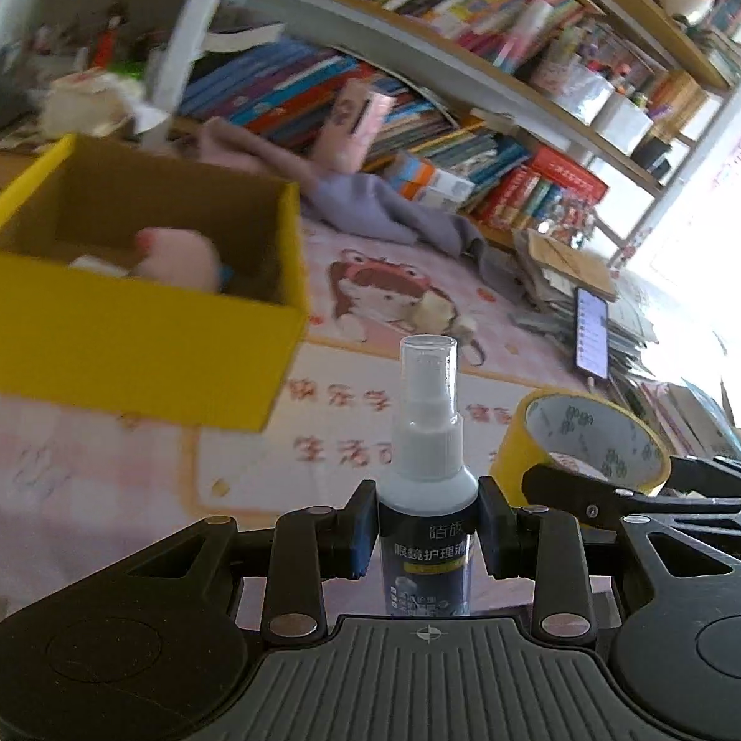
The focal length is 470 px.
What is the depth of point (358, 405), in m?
0.414
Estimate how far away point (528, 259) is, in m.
0.800
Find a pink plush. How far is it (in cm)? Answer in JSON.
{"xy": [182, 257], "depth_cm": 31.9}
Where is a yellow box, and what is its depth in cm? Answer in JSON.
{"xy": [47, 330], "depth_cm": 20.9}
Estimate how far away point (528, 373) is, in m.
0.630
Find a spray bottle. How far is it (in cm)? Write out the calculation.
Location: (428, 490)
Endpoints: (385, 475), (472, 475)
Size in the image = 472 - 385 = 87 px
Actual size ≈ 2.4 cm
Depth = focal length · actual size / size in the image = 470 · 2.4 / 87 = 13.0 cm
